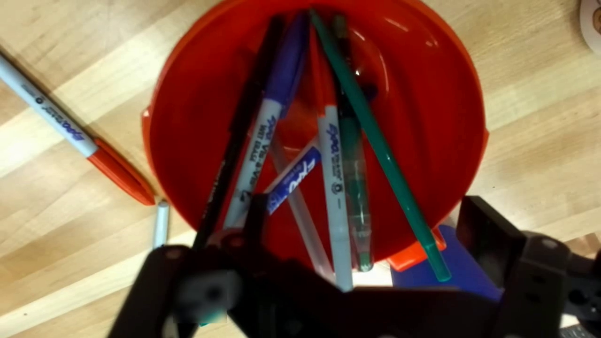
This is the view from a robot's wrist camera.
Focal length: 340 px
Input: Distance of pixel (13, 190) from the lens (meters)?
Output: 0.252
Input: Distance of pixel (122, 309) from the lens (meters)?
Output: 0.085
Input: Distance of pixel (47, 66) from the lens (meters)?
Output: 0.204
Input: Distance of pixel (136, 264) from the lens (meters)?
Output: 0.295
Input: Distance of pixel (497, 280) from the lens (meters)?
Output: 0.130
